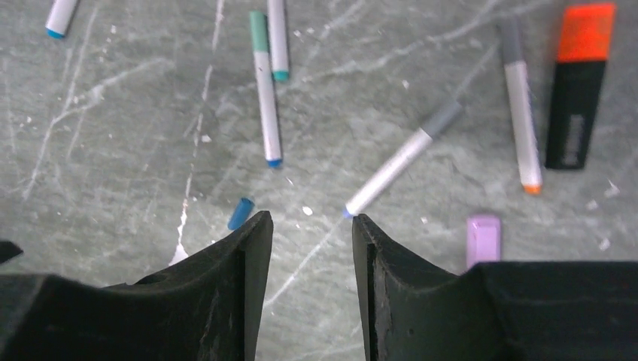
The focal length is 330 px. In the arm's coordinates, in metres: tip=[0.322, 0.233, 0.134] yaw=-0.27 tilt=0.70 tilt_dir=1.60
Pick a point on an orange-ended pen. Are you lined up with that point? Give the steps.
Orange-ended pen: pixel (587, 19)
Spot straight below the gripper: (355, 171)
Offset right in the picture ~ 0.144 m
Offset up in the picture ~ 0.105 m
Picture right, in the arm's axes = (cos(yaw), sin(yaw)) = (cos(-0.27), sin(-0.27)) = (0.964, -0.267)
Picture up, in the arm's axes = (-sin(yaw), cos(yaw)) = (0.267, 0.964)
Move = offset right * picture right + offset up * picture up = 0.144 * (0.964, -0.267) + 0.105 * (0.267, 0.964) = (0.167, 0.063) m
New position = tip + move = (0.322, 0.233) + (0.167, 0.063) = (0.489, 0.296) m
Length of the move = sqrt(0.167**2 + 0.063**2) = 0.178 m
Lined up (within 0.02 m)? 0.178 >= 0.02, so no
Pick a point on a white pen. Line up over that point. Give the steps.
White pen: pixel (439, 120)
Spot straight below the gripper: (355, 171)
Offset right in the picture ~ 0.063 m
Offset up in the picture ~ 0.042 m
Picture right, in the arm's axes = (cos(yaw), sin(yaw)) = (cos(-0.27), sin(-0.27)) = (0.964, -0.267)
Picture up, in the arm's axes = (-sin(yaw), cos(yaw)) = (0.267, 0.964)
Move = offset right * picture right + offset up * picture up = 0.063 * (0.964, -0.267) + 0.042 * (0.267, 0.964) = (0.072, 0.024) m
New position = tip + move = (0.322, 0.233) + (0.072, 0.024) = (0.394, 0.257) m
Length of the move = sqrt(0.072**2 + 0.024**2) = 0.076 m
Lined up already (within 0.02 m)? 0.076 >= 0.02, so no
